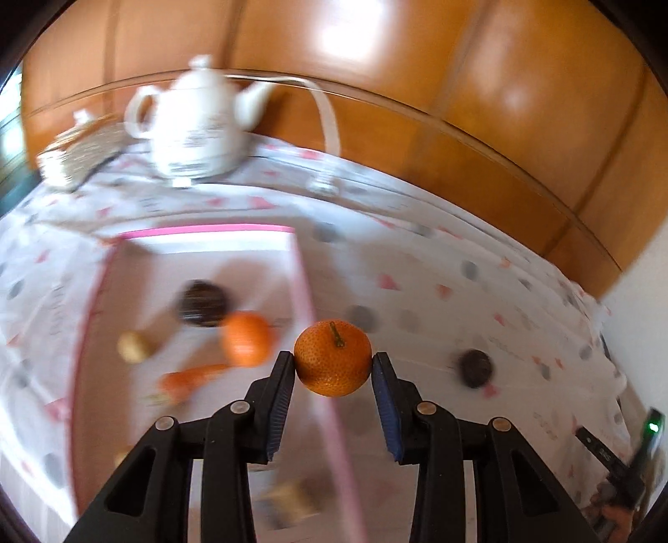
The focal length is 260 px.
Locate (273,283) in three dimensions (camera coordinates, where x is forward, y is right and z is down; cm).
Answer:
(23.3, -5.4, -0.6)

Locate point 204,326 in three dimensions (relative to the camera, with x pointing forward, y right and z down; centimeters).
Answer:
(17.4, -9.5, 2.7)

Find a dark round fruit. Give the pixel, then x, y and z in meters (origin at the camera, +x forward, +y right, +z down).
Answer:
(203, 304), at (0.172, -0.094, 0.010)

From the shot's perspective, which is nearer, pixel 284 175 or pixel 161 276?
pixel 161 276

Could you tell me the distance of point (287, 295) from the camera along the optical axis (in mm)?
228

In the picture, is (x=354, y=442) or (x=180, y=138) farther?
(x=180, y=138)

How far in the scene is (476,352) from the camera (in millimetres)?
226

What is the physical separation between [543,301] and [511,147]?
28.4 cm

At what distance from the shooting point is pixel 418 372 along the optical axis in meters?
0.217

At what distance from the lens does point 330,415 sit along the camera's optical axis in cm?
14.6

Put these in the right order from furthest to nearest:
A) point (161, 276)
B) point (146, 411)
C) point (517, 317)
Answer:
point (517, 317) > point (161, 276) > point (146, 411)

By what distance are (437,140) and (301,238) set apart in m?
0.297

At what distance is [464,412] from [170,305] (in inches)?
11.24

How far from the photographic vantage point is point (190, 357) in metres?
0.169

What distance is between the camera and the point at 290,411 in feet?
0.546

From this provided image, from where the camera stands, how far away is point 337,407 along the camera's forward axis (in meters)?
0.179

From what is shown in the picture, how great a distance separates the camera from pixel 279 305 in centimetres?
22.0

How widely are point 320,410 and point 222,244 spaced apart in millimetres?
183
